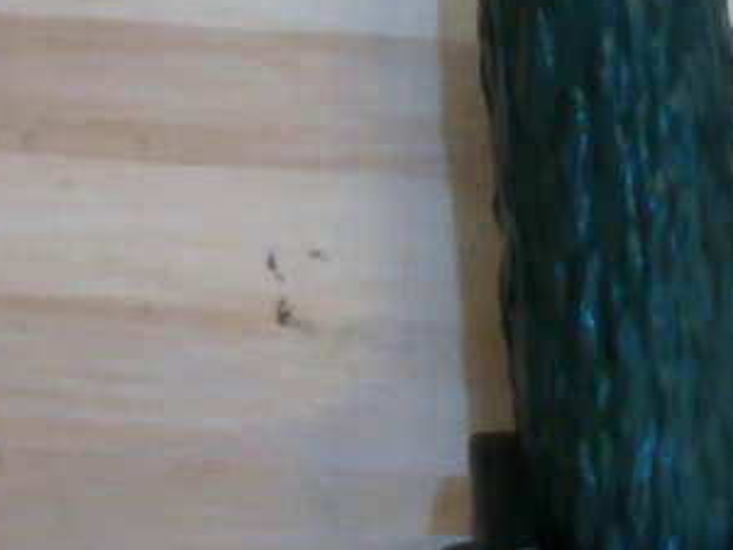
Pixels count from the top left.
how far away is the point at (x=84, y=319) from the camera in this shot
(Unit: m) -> Estimated at 0.239 meters.
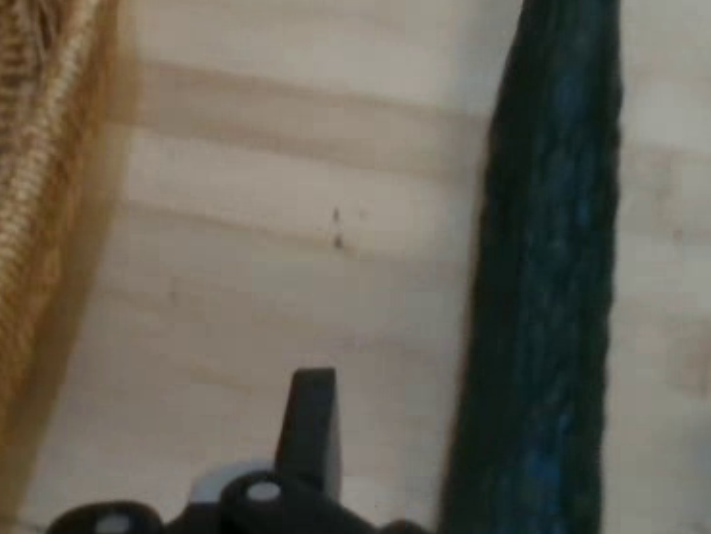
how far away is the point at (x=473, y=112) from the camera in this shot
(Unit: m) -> Estimated at 0.351 meters.
